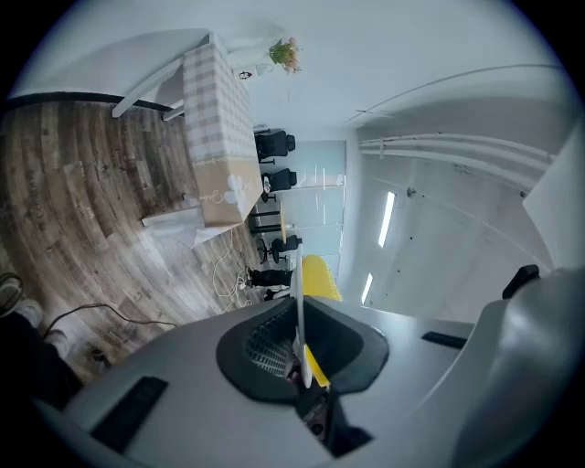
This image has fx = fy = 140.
**In terms of distance from the camera, does the point at (313, 150) exceed the point at (375, 253)? Reply YES or NO.**
NO

**In terms of distance from the camera, does the point at (405, 151) exceed the point at (338, 157)? Reply YES or NO.**
NO

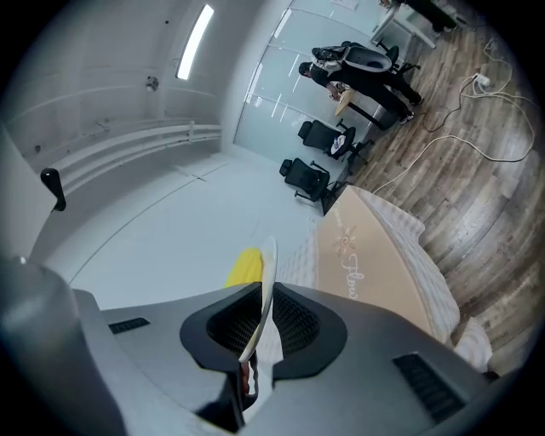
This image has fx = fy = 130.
**In terms of distance from the camera, does the point at (246, 212) exceed the point at (293, 191)? Reply YES or NO.**
NO

**In terms of distance from the camera, does the point at (353, 180) exceed the point at (164, 180)? Reply YES or NO.**
YES

